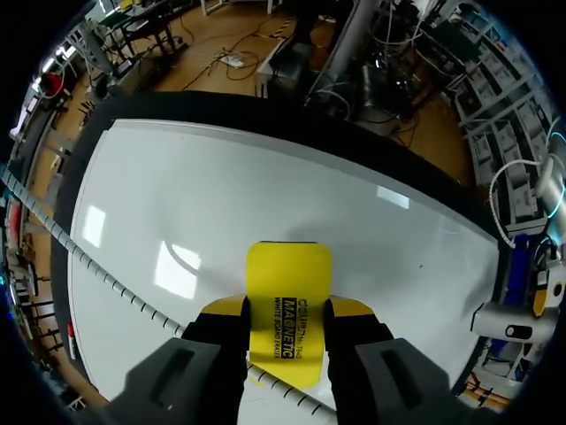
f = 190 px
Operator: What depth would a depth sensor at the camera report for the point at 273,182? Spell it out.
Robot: Nineteen centimetres
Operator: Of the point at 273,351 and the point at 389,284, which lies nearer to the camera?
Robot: The point at 273,351
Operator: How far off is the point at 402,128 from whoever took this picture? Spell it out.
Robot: One hundred twelve centimetres
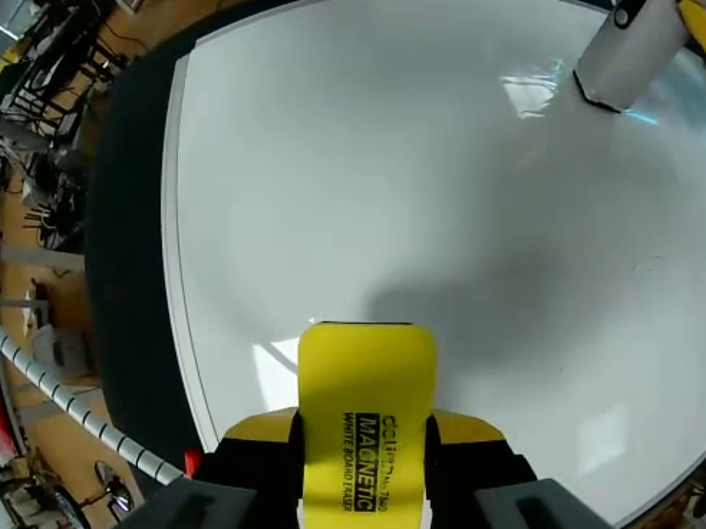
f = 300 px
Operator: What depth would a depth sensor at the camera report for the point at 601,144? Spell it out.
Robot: Sixteen centimetres
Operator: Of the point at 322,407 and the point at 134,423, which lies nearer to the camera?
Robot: The point at 322,407
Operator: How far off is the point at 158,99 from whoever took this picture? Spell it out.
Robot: Twenty-two centimetres
